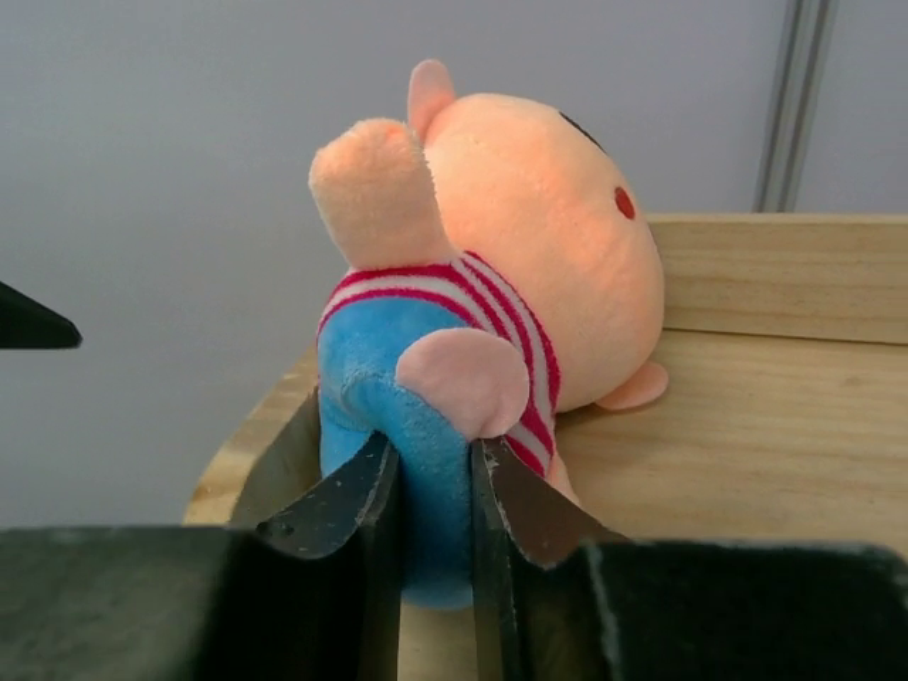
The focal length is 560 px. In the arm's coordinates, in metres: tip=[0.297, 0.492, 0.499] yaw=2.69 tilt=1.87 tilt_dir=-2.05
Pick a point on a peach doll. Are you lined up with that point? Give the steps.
Peach doll: pixel (500, 264)
Where the gripper would land if it went straight down: (440, 420)
Error right in the image ~ 0.020 m
Error up in the image ~ 0.032 m
Image right, in the arm's axes = (cos(yaw), sin(yaw)) = (cos(2.69), sin(2.69)) = (-0.900, 0.436)
Image up, in the arm's axes = (-sin(yaw), cos(yaw)) = (-0.436, -0.900)
Move = error right * image right + error up * image up = 0.020 * (-0.900, 0.436) + 0.032 * (-0.436, -0.900) = (-0.032, -0.020) m
Target = tip + move = (0.297, 0.492) + (-0.032, -0.020) = (0.265, 0.472) m
Length of the move = sqrt((-0.032)**2 + (-0.020)**2) = 0.038 m
Lined up (within 0.02 m)? 0.038 >= 0.02, so no
